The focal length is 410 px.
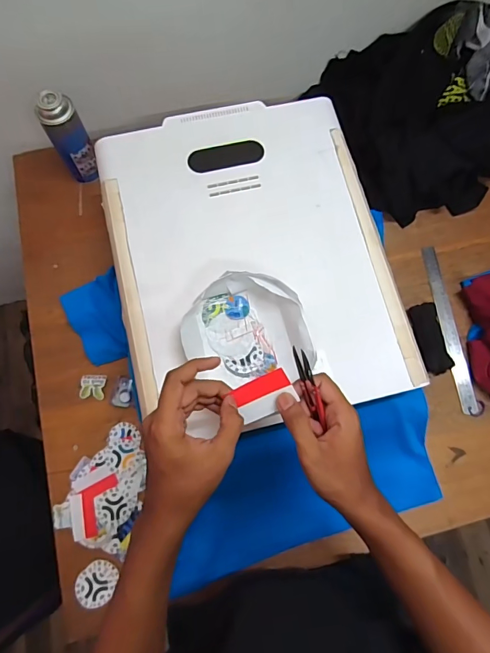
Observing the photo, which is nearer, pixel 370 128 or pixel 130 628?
pixel 130 628

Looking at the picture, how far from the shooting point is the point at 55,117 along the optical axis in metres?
0.693

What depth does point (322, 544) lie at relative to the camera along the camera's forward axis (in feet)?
2.188

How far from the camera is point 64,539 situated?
640mm

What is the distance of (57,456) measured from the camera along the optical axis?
681 mm

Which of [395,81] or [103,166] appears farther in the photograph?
[395,81]

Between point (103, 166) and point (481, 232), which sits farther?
point (481, 232)

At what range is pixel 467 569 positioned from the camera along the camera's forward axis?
1340 millimetres

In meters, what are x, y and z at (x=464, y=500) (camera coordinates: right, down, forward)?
(0.370, 0.294, 0.685)

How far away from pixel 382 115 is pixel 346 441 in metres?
0.676

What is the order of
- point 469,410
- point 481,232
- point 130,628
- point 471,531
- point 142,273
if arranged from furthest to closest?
point 471,531 > point 481,232 > point 469,410 > point 142,273 > point 130,628

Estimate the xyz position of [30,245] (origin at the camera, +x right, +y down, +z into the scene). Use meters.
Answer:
(-0.417, -0.157, 0.787)

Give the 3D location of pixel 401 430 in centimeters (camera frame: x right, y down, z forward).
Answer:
(25.3, 16.7, 65.4)

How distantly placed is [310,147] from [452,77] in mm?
366

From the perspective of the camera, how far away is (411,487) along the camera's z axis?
668 millimetres

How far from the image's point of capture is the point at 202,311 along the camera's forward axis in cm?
58.1

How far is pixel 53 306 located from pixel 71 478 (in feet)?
1.012

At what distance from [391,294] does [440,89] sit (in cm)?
47.2

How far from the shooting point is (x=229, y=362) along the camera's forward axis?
565mm

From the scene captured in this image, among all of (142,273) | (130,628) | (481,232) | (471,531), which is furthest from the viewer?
(471,531)

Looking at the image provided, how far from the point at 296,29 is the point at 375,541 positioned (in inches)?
36.25

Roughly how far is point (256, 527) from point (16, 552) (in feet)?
1.736

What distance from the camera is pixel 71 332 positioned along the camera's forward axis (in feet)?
2.431
